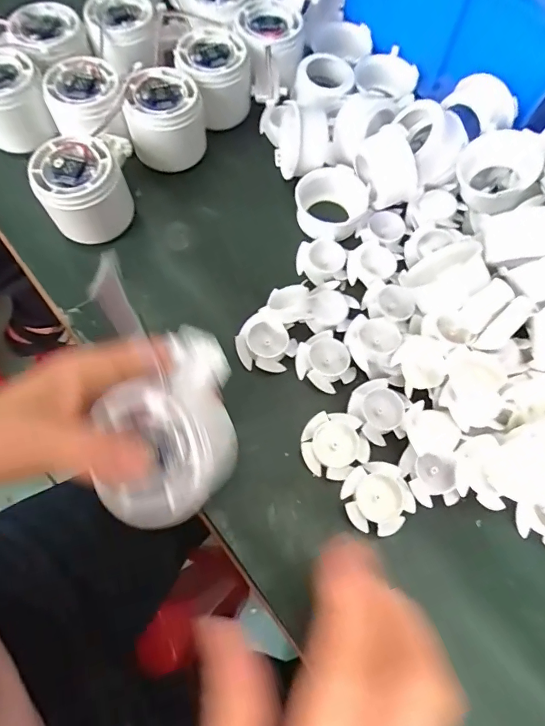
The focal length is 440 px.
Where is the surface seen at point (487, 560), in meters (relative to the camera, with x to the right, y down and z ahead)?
(0.129, 0.118, 0.264)

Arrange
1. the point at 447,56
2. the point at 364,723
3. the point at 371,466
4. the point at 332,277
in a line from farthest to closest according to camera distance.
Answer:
the point at 447,56 > the point at 332,277 > the point at 371,466 > the point at 364,723

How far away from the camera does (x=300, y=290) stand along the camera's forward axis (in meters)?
0.301

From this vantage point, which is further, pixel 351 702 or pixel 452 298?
pixel 452 298

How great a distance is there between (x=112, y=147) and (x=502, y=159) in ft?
0.977

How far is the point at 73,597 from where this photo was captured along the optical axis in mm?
441

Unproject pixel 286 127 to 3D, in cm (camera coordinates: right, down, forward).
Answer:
(1.1, -18.6, 34.9)

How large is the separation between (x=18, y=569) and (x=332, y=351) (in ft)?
1.231

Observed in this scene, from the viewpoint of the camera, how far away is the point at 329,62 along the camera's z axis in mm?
377

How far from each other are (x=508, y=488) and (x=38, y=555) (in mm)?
422

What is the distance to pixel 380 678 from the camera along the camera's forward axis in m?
0.141

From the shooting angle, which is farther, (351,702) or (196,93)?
(196,93)

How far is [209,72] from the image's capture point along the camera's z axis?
0.340m

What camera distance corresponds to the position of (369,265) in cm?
32.6

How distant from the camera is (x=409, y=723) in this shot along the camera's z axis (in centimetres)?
13.8

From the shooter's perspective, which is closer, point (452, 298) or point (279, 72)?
point (452, 298)

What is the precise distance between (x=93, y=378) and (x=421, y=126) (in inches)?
11.77

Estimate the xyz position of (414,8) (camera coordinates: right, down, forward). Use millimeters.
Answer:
(114, -283, 353)

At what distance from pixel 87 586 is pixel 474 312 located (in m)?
0.438

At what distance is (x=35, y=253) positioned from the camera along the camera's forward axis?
396 mm

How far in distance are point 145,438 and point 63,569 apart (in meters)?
0.333

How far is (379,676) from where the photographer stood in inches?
5.57

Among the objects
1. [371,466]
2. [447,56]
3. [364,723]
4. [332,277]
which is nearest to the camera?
[364,723]
